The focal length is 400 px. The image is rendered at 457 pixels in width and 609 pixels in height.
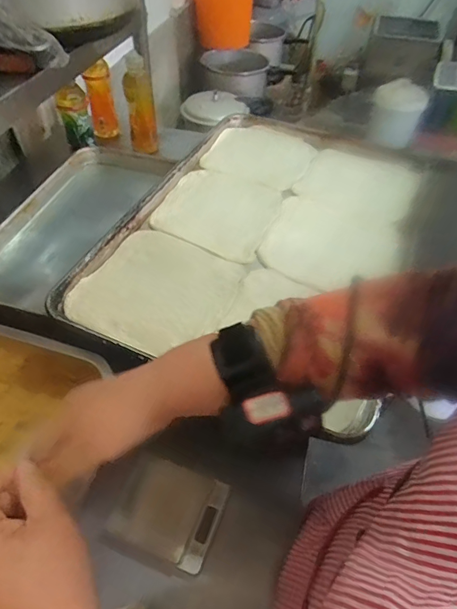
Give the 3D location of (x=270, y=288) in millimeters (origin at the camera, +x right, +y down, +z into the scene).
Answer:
(57, -22, 546)

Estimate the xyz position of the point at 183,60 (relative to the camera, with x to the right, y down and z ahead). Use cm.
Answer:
(-21.4, -114.9, 189.8)

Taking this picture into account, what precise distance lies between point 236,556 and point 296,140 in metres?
0.836

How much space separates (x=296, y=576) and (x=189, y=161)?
2.080 feet

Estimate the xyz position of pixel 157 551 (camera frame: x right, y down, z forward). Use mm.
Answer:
(-83, 288, 472)

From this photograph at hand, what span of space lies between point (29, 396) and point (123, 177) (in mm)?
467

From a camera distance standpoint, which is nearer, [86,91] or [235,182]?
[235,182]

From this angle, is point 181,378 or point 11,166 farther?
point 11,166

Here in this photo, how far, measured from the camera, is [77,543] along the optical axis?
0.264 metres

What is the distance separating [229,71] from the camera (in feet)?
6.239

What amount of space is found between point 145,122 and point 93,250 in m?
0.611

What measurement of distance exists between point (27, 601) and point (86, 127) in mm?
917

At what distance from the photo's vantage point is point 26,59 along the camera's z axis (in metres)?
0.626

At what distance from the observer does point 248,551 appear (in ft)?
2.662

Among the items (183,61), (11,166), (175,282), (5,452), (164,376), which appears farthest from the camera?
(183,61)

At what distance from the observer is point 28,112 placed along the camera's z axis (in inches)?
41.83

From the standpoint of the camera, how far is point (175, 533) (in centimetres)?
48.2

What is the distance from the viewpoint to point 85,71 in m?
1.004

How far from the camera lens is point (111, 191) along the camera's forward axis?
0.729m

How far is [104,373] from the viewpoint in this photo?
458mm

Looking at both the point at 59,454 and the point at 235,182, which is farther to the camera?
the point at 235,182

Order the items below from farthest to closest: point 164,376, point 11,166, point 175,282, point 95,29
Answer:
point 11,166, point 95,29, point 175,282, point 164,376

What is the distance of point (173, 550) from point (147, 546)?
0.102ft
